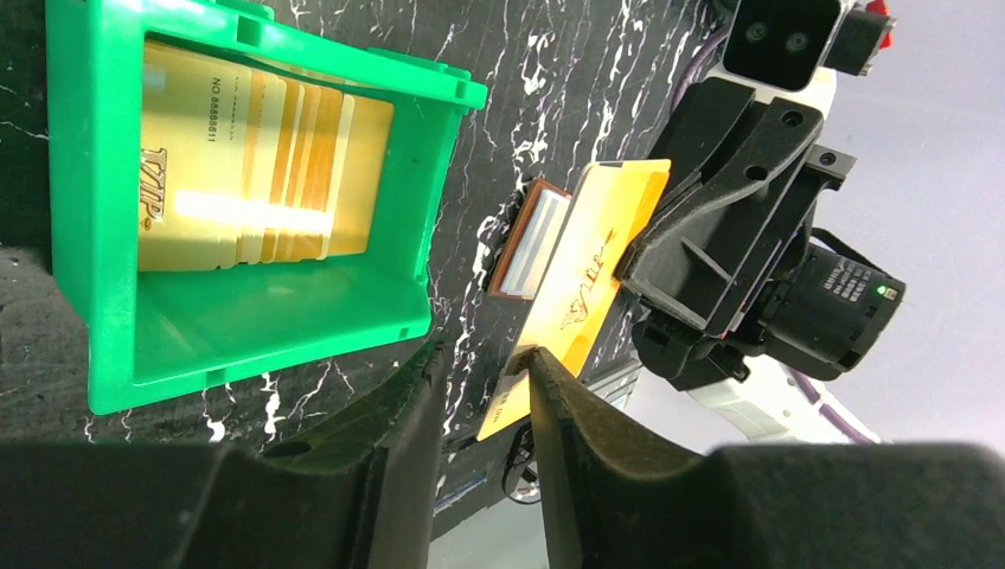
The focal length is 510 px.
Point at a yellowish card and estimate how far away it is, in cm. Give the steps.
Location: (197, 88)
Edge pixels: (190, 269), (198, 54)
Span in the image = sqrt((198 - 190)^2 + (269 - 54)^2) = 215 px
Physical span ≈ 8.6 cm
Depth = focal length * physical span / span in the image = 510 * 8.6 / 215 = 20.4 cm
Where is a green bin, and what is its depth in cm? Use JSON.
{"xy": [193, 331], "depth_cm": 18.7}
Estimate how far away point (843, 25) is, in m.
0.21
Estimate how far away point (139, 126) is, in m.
0.13
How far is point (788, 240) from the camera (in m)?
0.22
